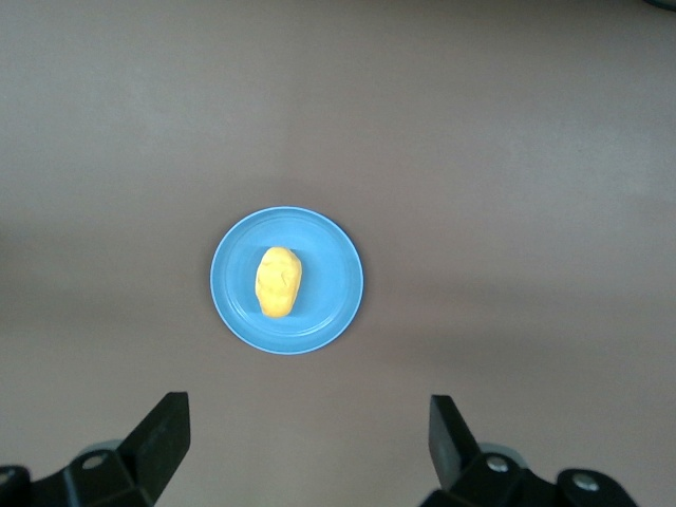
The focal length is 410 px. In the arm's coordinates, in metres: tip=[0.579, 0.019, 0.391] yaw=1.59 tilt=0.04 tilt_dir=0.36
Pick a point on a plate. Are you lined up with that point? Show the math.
Plate: at (330, 265)
Spot straight below the gripper: (326, 256)
Gap right in the image ≈ 0.005 m
Gap up in the image ≈ -0.012 m
Image right, in the arm's axes = (cos(yaw), sin(yaw)) = (cos(1.59), sin(1.59)) = (-0.019, 1.000)
Image up, in the arm's axes = (-sin(yaw), cos(yaw)) = (-1.000, -0.019)
Move = gap right * image right + gap up * image up = 0.005 * (-0.019, 1.000) + (-0.012) * (-1.000, -0.019) = (0.012, 0.005) m
Target = tip + move = (0.579, 0.019) + (0.012, 0.005) = (0.591, 0.024) m
Length of the move = sqrt(0.012^2 + 0.005^2) = 0.013 m
Lined up (within 0.02 m)? 0.013 < 0.02, so yes
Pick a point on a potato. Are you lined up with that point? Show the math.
Potato: at (279, 281)
Spot straight below the gripper: (326, 256)
Gap right in the image ≈ -0.056 m
Gap up in the image ≈ -0.021 m
Image right, in the arm's axes = (cos(yaw), sin(yaw)) = (cos(1.59), sin(1.59)) = (-0.019, 1.000)
Image up, in the arm's axes = (-sin(yaw), cos(yaw)) = (-1.000, -0.019)
Move = gap right * image right + gap up * image up = -0.056 * (-0.019, 1.000) + (-0.021) * (-1.000, -0.019) = (0.022, -0.056) m
Target = tip + move = (0.579, 0.019) + (0.022, -0.056) = (0.601, -0.037) m
Length of the move = sqrt(0.022^2 + (-0.056)^2) = 0.060 m
Lined up (within 0.02 m)? 0.060 >= 0.02, so no
